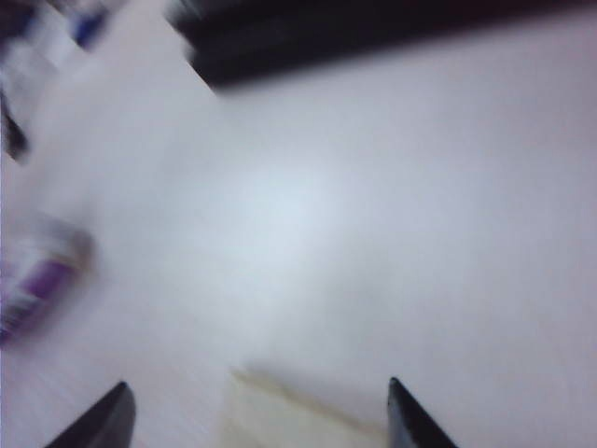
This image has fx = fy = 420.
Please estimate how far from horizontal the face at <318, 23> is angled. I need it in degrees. 78
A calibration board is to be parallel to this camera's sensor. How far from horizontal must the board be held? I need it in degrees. 42
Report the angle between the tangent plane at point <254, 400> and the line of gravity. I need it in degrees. 90
